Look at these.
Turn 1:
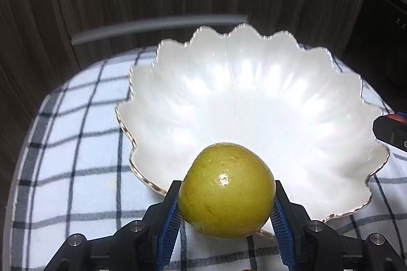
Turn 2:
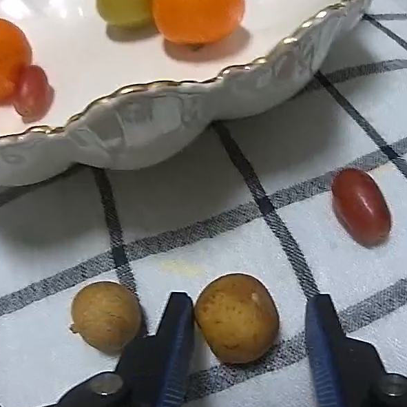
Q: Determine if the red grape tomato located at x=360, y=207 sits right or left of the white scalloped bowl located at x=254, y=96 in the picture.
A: right
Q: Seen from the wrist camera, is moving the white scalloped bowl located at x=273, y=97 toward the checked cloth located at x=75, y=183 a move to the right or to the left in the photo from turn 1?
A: left
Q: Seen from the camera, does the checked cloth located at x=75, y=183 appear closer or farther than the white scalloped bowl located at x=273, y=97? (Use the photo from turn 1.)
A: closer
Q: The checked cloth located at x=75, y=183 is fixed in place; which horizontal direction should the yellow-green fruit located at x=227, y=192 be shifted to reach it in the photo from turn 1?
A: left
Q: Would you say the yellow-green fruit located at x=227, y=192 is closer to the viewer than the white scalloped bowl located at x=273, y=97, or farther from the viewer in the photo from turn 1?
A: closer
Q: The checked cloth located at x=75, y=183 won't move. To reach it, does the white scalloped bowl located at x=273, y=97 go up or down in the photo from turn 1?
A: down
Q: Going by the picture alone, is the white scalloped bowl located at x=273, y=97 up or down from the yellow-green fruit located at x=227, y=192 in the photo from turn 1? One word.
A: up
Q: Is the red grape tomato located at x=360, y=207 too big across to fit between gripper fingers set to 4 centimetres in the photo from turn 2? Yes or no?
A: no
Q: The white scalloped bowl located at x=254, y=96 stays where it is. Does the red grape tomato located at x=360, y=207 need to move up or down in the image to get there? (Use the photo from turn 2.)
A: up
